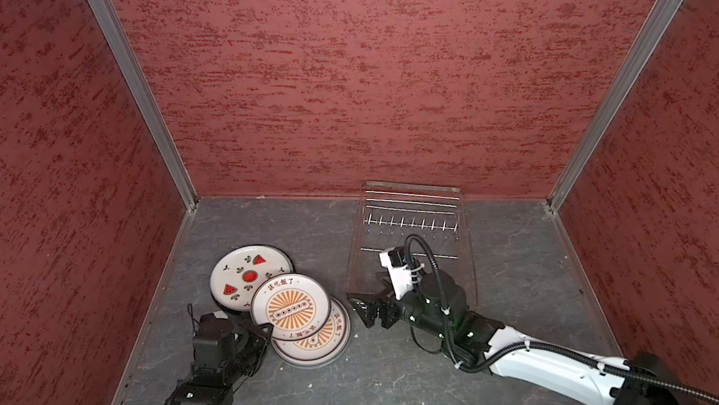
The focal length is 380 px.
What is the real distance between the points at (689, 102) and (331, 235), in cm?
89.7
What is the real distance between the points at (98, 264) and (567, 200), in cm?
132.6
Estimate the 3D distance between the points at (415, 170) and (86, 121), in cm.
84.5
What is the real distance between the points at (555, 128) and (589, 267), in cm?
41.4
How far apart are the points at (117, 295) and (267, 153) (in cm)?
54.2
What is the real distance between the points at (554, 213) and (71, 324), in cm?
136.9
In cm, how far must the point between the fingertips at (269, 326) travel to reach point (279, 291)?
9.5
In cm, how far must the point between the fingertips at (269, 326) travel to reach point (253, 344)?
10.3
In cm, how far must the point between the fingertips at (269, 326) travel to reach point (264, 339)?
11.4
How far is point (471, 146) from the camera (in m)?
1.12
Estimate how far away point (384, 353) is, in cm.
91.8
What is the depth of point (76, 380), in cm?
76.5
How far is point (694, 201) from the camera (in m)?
0.77
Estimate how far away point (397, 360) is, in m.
0.90
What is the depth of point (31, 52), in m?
0.66
